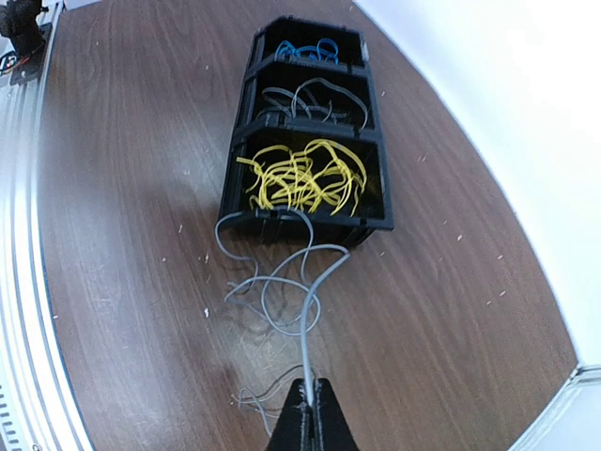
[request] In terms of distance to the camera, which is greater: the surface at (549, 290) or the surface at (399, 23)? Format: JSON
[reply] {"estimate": "surface at (399, 23)"}
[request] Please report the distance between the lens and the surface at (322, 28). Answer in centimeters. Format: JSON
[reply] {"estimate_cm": 46}
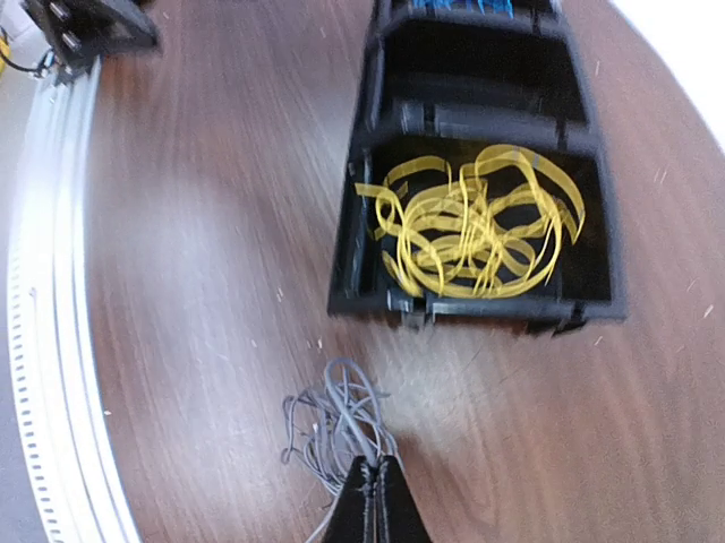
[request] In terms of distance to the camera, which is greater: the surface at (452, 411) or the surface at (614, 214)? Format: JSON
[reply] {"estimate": "surface at (452, 411)"}
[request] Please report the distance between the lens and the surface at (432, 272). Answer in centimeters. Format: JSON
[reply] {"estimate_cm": 24}
